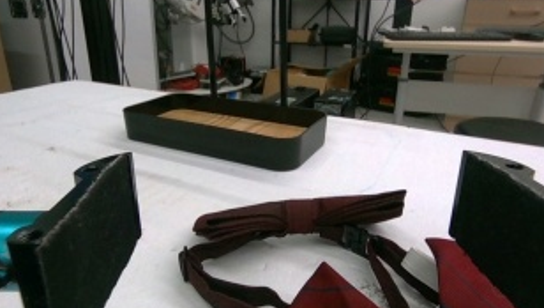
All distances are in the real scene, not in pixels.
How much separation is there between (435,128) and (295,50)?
4.311ft

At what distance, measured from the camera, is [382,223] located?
25.1 cm

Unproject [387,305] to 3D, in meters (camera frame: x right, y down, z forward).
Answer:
(0.055, 0.072, 0.184)

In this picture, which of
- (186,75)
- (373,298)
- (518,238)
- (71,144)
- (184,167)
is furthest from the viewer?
(186,75)

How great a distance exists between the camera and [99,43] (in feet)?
4.53

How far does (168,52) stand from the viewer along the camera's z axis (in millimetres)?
3003

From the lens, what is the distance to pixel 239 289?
0.17m

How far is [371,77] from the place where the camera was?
2820 millimetres

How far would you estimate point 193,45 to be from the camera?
9.981 ft

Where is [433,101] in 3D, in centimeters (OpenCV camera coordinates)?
(75.2, -24.3, 182.7)

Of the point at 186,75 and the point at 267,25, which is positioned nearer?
the point at 186,75

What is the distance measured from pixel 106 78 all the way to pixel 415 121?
1960 mm

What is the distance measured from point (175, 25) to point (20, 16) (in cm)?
126.7

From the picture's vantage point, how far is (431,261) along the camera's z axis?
176mm

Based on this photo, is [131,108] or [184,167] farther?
[131,108]

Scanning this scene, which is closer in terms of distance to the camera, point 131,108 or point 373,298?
point 373,298

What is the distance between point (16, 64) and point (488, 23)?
2630mm

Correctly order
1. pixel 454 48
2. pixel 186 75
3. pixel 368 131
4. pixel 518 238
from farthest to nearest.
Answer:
pixel 186 75 → pixel 454 48 → pixel 368 131 → pixel 518 238

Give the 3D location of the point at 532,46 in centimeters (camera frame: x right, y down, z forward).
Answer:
(86.3, -35.5, 131.1)

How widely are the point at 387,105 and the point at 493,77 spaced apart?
79.5cm

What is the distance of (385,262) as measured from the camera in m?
0.21

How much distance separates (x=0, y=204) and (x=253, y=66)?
3.25 m

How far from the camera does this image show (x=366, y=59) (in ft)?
9.18
